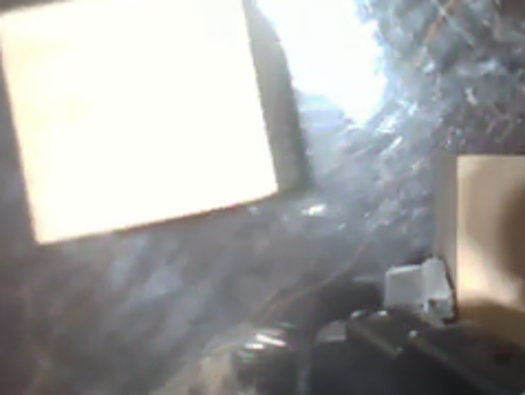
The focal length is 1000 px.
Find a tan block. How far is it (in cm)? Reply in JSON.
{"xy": [129, 60], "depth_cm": 20.5}
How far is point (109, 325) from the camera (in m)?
0.251
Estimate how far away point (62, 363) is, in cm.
25.0
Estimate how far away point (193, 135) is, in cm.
20.5
